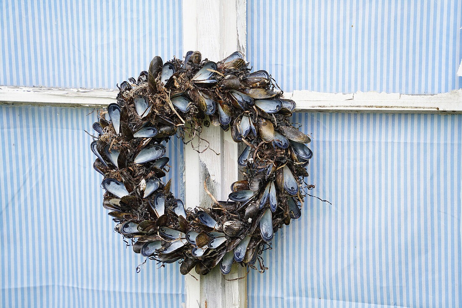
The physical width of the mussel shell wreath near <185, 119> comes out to 39.0 centimeters.
